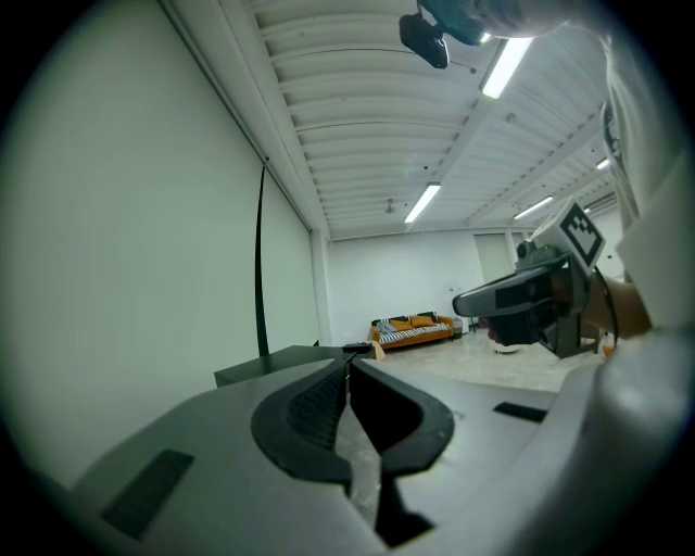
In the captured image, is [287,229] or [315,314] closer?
[287,229]

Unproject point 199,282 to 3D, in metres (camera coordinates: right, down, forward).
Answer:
(-0.693, 0.021, 0.619)

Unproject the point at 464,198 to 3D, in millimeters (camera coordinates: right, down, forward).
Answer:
(2516, -1730, 2884)

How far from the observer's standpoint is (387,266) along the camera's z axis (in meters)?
4.092

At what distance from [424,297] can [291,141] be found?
13.429ft

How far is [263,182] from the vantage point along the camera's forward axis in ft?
4.288

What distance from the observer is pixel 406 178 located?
2303mm

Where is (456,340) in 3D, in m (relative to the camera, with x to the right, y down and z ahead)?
(2.483, 1.407, 3.195)

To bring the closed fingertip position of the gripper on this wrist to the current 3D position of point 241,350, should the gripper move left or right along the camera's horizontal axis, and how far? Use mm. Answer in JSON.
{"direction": "left", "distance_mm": 650}

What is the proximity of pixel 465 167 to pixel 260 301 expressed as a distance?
3258 millimetres

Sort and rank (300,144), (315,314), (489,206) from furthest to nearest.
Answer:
(489,206) → (315,314) → (300,144)

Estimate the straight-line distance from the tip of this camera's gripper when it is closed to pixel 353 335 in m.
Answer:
4.003

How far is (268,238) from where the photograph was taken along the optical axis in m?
1.371

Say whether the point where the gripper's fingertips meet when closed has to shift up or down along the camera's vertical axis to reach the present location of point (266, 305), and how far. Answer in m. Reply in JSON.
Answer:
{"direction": "down", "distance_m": 0.160}

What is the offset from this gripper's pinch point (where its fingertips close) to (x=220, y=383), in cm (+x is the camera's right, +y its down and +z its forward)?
(-38.9, 26.6, 26.3)

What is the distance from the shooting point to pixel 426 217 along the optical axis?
381.4cm

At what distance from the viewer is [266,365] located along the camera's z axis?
0.478 meters

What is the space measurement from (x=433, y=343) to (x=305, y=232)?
3574 mm

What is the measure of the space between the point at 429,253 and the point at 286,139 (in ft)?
13.304

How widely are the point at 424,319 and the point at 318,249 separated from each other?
2.885 metres

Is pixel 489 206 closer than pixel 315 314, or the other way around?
pixel 315 314

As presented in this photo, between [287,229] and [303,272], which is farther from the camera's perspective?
[303,272]

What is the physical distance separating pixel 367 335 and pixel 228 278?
354.8 centimetres

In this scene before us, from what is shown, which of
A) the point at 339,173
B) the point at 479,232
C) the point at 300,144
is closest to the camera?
the point at 300,144

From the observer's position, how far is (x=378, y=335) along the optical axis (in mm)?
3377

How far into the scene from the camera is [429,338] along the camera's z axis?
3.270 metres

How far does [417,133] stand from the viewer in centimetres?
143.3
